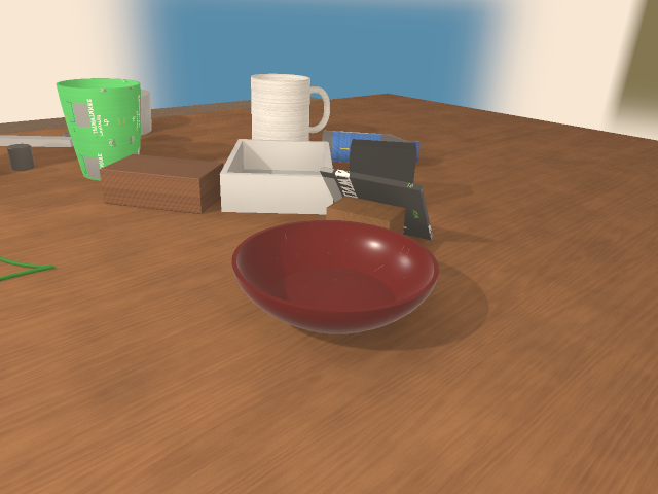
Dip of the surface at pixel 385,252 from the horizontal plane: 52°
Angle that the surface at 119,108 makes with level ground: 85°
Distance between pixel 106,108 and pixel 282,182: 9.1 inches
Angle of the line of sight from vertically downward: 66°
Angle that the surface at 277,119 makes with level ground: 90°
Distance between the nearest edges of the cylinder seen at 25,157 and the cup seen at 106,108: 2.6 inches
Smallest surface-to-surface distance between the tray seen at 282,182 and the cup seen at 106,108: 4.7 inches
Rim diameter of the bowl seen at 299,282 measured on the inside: 5.6 inches
